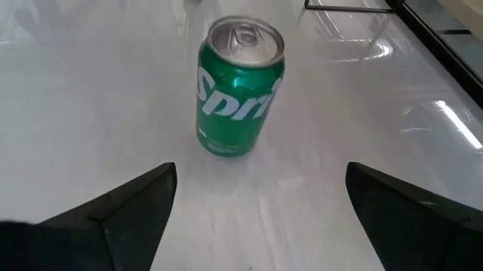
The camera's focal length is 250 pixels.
In the image from the wrist camera, what shift lines the gripper up on the can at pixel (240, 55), in inches? Number only. Positive means right and up.
=> -0.4, 1.9
